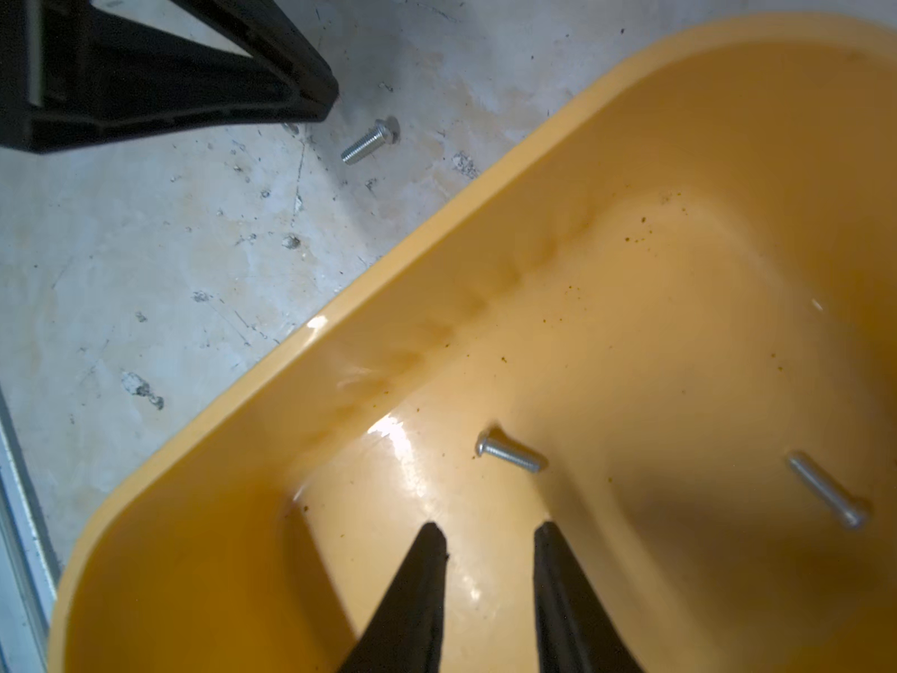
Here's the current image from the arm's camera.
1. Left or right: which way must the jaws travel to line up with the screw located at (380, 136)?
left
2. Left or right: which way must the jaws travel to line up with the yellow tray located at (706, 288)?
right
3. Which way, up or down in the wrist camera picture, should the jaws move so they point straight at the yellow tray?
up
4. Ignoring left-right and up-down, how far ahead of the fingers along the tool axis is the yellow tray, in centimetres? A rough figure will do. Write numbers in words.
six centimetres
